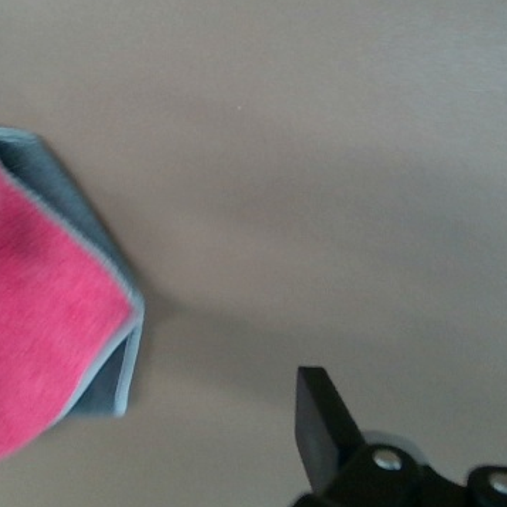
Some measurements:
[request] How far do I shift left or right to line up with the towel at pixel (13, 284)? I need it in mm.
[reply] 62 millimeters to the left
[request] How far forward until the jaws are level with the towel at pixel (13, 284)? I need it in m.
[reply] 0.084 meters
